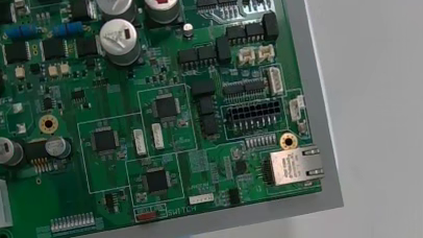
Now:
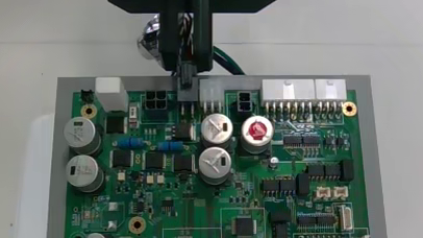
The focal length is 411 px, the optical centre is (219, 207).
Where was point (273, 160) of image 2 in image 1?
[187, 27]
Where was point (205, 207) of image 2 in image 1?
[120, 92]
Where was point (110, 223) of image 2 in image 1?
[19, 127]
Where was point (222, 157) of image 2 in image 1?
[125, 29]
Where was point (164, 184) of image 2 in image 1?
[70, 74]
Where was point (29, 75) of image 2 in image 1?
out of view
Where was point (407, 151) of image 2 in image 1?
[352, 17]
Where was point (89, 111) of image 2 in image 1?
out of view
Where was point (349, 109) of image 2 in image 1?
out of view
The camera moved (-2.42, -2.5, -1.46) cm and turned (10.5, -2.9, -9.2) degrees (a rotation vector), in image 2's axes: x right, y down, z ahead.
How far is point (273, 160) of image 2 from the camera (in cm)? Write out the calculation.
Match in image 1: (187, 27)
Lens distortion: small
Corrected for the turn = (187, 27) rotated by (-10.5, 2.9, 9.2) degrees = (231, 110)
Parallax in y = 110 - 160 = -50 px
Pixels from centre = 110 - 207 = -97 px
Depth = (focal length * move down - pixels from centre * move ahead) / parallax = (411 * (-2.5) - (-97) * (-1.46)) / (-50) = (-1027.5 - 141.62) / (-50) = -1169.12 / (-50) = 23.4 cm
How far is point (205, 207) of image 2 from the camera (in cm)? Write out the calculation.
Match in image 1: (120, 92)
Lens distortion: small
Corrected for the turn = (120, 92) rotated by (-10.5, 2.9, 9.2) degrees = (158, 159)
Parallax in y = 159 - 207 = -48 px
Pixels from centre = 159 - 207 = -48 px
Depth = (focal length * move down - pixels from centre * move ahead) / parallax = (411 * (-2.5) - (-48) * (-1.46)) / (-48) = (-1027.5 - 70.08) / (-48) = -1097.58 / (-48) = 22.9 cm
